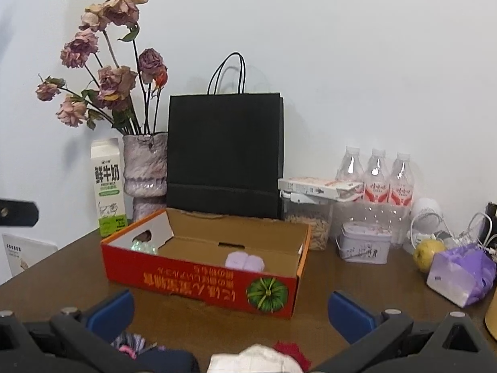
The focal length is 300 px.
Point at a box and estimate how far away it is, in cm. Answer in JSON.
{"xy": [194, 245], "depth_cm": 65.1}
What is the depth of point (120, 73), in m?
0.519
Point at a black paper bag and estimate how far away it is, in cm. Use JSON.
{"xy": [226, 141], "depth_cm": 60.4}
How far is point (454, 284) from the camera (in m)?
0.402
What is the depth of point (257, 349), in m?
0.280
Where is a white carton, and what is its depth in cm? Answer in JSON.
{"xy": [105, 152], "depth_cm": 64.5}
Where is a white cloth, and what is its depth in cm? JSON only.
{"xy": [256, 359], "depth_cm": 27.2}
